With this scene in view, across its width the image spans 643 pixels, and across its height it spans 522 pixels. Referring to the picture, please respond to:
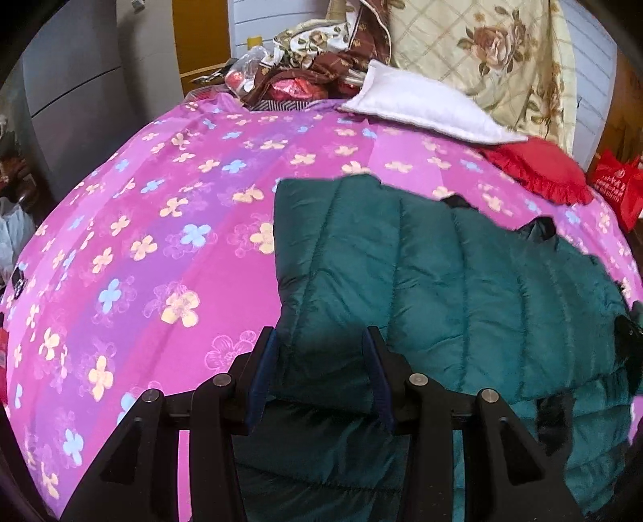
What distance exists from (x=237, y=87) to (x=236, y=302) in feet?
2.651

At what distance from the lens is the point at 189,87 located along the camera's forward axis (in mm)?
874

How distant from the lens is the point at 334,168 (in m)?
0.330

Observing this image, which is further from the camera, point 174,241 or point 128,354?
point 174,241

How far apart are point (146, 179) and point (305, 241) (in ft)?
1.212

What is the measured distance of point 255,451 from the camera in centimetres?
10.2

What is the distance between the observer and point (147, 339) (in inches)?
6.63

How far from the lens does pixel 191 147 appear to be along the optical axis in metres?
0.408

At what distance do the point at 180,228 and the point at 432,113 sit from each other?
1.752ft

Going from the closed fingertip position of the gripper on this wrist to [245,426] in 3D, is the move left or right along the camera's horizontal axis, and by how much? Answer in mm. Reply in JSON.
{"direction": "left", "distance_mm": 23}

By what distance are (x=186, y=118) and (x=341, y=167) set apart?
0.543 m

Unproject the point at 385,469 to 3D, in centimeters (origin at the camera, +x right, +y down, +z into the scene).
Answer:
(3.3, 10.5, 9.5)

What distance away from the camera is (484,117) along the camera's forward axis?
0.413 m

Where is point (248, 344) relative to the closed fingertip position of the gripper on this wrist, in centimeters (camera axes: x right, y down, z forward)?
(-5.4, 2.1, 4.2)

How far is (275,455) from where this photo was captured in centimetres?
10.1

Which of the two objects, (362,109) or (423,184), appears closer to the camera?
(423,184)

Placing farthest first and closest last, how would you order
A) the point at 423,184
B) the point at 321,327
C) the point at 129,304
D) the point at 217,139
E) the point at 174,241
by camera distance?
the point at 217,139
the point at 423,184
the point at 174,241
the point at 129,304
the point at 321,327

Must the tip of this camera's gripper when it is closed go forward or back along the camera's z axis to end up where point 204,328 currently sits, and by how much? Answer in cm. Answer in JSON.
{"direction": "forward", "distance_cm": 4.8}

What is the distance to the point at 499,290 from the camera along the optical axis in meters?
0.137

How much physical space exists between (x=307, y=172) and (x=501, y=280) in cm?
27.2

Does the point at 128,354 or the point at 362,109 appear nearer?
the point at 128,354

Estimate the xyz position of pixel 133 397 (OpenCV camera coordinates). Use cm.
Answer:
(-15.1, 10.2, 13.5)

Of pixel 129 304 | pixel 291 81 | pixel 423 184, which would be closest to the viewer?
pixel 129 304

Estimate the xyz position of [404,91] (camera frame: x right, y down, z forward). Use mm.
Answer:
(195, -418, 447)

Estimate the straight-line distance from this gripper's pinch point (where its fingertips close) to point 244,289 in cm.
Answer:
9.9

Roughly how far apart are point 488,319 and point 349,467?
11.7cm

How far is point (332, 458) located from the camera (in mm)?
100
